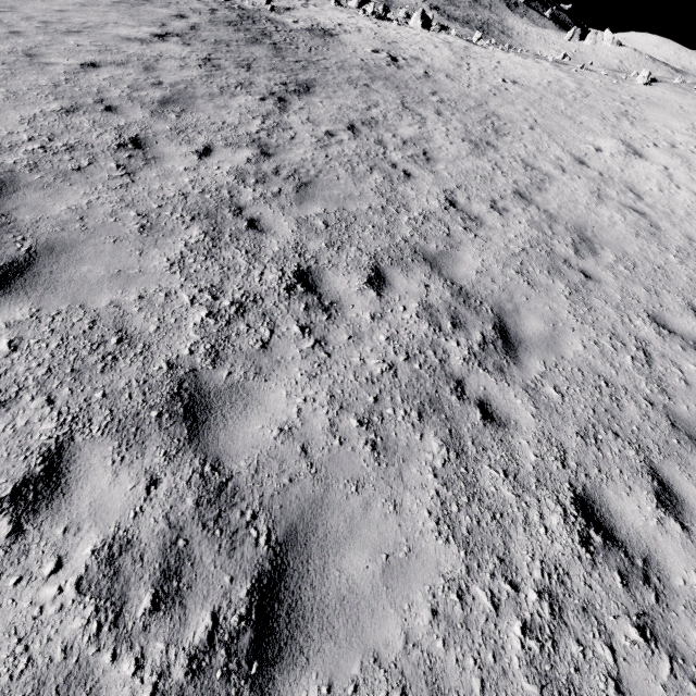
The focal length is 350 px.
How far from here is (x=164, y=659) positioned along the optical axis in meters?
2.19

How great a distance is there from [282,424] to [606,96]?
69.8 ft

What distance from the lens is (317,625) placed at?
246 centimetres

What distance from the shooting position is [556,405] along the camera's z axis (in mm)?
4199

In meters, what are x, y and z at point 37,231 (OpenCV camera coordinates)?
(-3.67, -1.38, 4.11)

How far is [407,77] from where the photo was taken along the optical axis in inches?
524

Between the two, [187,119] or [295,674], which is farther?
[187,119]

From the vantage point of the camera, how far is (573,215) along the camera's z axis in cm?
780

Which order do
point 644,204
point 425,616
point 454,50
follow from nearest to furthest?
point 425,616
point 644,204
point 454,50

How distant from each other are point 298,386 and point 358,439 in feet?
2.68

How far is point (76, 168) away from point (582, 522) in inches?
305

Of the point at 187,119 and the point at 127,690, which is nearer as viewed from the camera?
the point at 127,690

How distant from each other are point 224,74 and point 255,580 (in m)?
11.3

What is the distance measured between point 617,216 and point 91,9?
51.7ft

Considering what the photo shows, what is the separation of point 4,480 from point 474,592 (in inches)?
146

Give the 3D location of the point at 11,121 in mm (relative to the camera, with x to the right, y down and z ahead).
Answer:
(-5221, -3517, 5398)

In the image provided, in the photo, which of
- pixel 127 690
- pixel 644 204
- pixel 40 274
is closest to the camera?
pixel 127 690

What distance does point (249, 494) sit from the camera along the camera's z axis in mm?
2869

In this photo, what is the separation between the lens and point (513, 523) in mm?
3234

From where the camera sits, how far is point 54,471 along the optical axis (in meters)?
2.66

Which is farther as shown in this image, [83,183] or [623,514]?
[83,183]

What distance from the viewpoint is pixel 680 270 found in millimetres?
6992

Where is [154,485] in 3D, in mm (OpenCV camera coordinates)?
(-1528, 1089, 2754)
